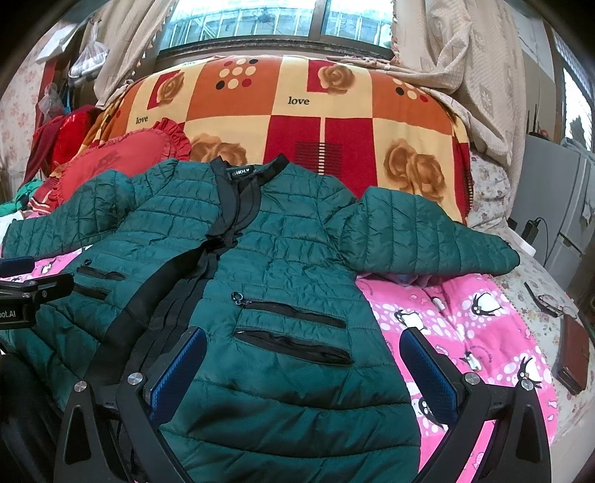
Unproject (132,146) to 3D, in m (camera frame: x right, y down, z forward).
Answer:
(-0.442, -0.309, 0.428)

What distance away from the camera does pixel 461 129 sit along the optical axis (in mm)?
450

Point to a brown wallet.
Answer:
[574, 352]

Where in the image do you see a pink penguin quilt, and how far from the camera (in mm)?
(464, 334), 282 mm

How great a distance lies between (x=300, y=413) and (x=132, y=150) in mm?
655

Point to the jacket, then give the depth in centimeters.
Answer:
(282, 253), 36.0 centimeters

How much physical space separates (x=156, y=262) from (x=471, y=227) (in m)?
0.757

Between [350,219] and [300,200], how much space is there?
10.6 cm

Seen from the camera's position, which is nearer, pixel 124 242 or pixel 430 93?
pixel 124 242

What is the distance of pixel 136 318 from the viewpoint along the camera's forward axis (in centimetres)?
17.4

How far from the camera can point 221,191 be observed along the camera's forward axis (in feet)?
1.353

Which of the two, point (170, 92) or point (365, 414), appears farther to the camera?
point (170, 92)

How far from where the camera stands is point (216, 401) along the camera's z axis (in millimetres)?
133

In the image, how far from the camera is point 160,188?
0.397 metres

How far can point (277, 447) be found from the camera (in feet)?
0.382

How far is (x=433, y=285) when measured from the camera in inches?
15.56

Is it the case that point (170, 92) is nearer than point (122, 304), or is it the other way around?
point (122, 304)

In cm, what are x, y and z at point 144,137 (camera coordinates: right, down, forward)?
(-42.1, -34.1, 44.9)

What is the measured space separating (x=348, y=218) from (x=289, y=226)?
103mm

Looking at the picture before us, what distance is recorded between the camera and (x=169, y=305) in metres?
0.205
